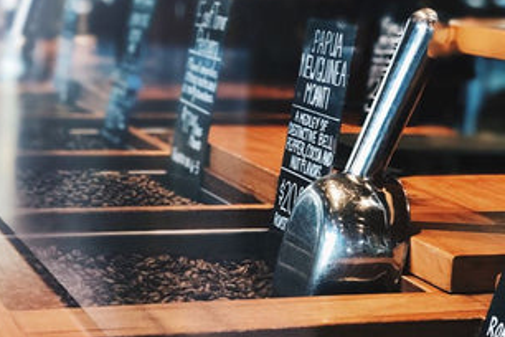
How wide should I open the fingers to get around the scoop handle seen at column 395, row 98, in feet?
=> 0.1
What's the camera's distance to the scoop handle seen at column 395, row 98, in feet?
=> 4.0
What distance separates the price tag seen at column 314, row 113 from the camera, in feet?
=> 4.5
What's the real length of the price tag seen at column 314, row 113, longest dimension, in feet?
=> 0.6
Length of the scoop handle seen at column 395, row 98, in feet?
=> 0.4
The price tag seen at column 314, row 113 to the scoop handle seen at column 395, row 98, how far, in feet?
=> 0.5
